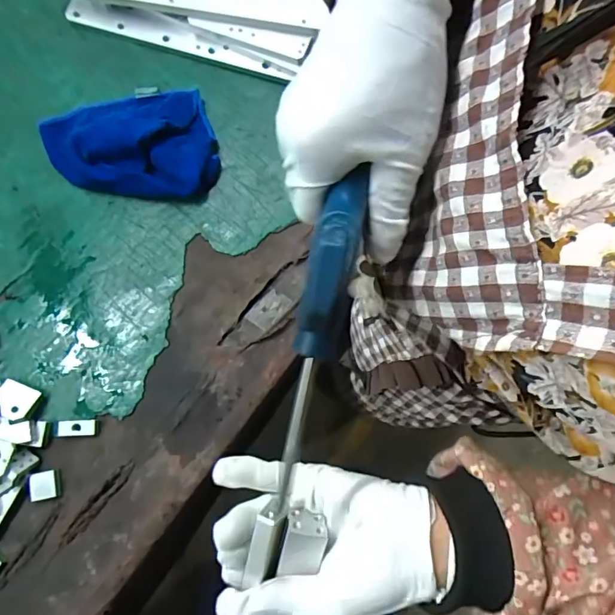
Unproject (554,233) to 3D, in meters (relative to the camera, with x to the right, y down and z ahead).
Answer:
(0.095, -0.028, 0.177)

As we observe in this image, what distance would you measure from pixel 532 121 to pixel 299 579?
0.274 metres

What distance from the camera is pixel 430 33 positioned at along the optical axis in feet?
0.647

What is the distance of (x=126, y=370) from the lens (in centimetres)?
49.3

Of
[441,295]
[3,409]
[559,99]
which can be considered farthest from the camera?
[3,409]

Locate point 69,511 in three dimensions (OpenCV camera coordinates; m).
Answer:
(-0.236, 0.203, 0.459)

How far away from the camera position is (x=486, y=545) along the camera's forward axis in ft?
0.864

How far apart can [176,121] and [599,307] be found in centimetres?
49.6

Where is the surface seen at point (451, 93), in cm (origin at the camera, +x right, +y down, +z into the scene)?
(6.8, -10.1, 21.7)

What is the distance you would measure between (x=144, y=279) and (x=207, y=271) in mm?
70

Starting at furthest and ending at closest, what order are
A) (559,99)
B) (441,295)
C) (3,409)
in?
1. (3,409)
2. (441,295)
3. (559,99)

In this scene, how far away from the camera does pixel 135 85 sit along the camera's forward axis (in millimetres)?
559

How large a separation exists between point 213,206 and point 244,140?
0.091 metres

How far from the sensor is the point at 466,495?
0.887 feet

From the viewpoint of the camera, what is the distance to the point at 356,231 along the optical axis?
204 millimetres

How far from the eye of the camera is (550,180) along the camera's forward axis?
0.179 m

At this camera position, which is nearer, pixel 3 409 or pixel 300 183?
pixel 300 183

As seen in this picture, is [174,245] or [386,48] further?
[174,245]

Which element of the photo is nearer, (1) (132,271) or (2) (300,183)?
(2) (300,183)

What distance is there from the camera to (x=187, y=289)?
1.669ft

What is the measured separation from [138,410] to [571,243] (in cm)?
43.6

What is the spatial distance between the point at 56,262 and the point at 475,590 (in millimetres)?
495

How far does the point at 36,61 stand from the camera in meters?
0.561
